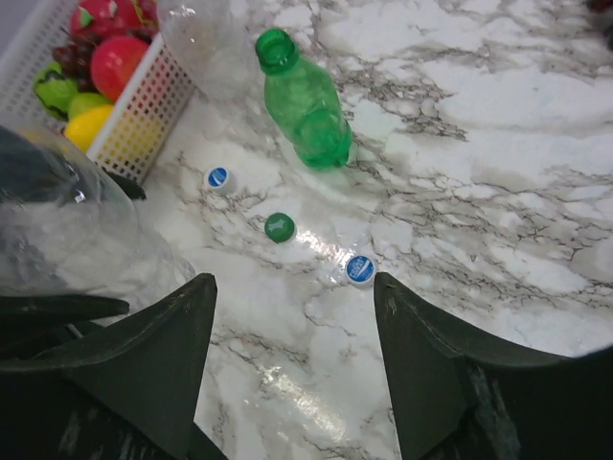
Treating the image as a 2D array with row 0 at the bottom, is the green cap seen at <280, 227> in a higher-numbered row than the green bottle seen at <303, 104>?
No
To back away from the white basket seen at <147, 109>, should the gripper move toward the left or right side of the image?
Right
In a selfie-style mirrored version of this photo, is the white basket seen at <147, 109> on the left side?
No
